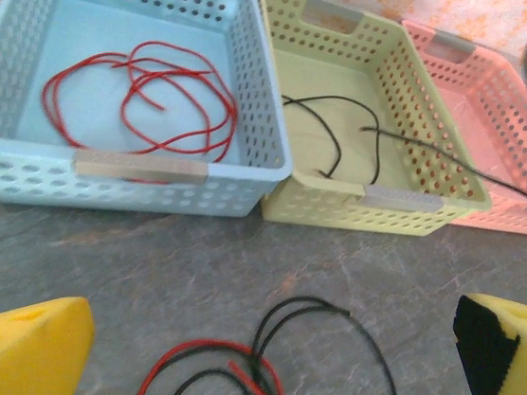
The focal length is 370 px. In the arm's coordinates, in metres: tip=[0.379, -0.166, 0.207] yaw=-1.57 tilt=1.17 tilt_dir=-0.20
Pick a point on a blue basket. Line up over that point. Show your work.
Blue basket: pixel (72, 6)
Spot straight below the gripper: below the image
Gap right in the image ≈ -0.157 m
Gap up in the image ≈ 0.367 m
Image right, in the arm's axes = (cos(yaw), sin(yaw)) = (cos(-1.57), sin(-1.57)) = (0.001, -1.000)
Image up, in the arm's axes = (-sin(yaw), cos(yaw)) = (1.000, 0.001)
Move = gap right × image right + gap up × image up = -0.157 × (0.001, -1.000) + 0.367 × (1.000, 0.001) = (0.367, 0.157) m
New position = tip + move = (0.379, -0.166) + (0.367, 0.157) = (0.746, -0.009) m
Length of the move = √(0.367² + 0.157²) = 0.399 m
Already lined up (within 0.02 m)? 0.399 ≥ 0.02, so no
